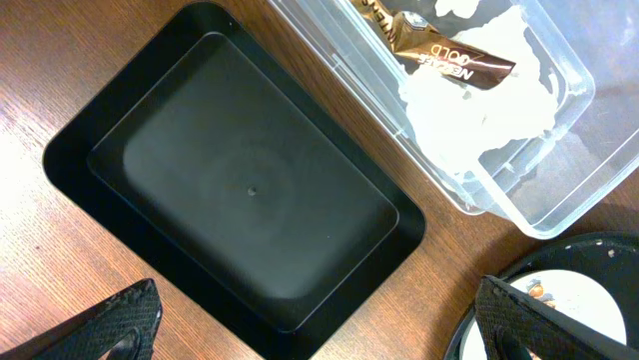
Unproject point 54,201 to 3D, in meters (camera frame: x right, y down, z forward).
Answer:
(-0.232, 0.018, 0.280)

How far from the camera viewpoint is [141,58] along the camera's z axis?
0.811 feet

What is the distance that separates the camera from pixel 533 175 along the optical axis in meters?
0.323

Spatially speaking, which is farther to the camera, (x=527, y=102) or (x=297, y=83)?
(x=527, y=102)

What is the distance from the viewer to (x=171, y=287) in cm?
30.0

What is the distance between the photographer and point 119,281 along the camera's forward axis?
29.4 centimetres

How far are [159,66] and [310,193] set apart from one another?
168 millimetres

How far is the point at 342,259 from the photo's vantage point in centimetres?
31.8

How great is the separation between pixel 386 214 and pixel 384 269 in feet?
0.173

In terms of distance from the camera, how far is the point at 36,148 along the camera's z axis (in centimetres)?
27.4

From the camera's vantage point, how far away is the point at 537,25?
310 millimetres

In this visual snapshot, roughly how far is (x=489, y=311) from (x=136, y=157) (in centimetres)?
29.2

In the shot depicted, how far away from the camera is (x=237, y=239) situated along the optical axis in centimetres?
30.3

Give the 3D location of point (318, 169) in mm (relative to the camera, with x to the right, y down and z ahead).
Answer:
(-2, -11, 305)

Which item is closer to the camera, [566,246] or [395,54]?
[395,54]

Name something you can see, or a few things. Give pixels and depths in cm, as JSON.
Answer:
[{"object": "shallow black tray", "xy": [250, 190], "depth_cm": 29.9}, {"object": "wrapper", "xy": [445, 55], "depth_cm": 27.2}]

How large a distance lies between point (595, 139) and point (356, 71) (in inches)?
8.64

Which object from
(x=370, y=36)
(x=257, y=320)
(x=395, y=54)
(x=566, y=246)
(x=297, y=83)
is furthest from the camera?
(x=566, y=246)
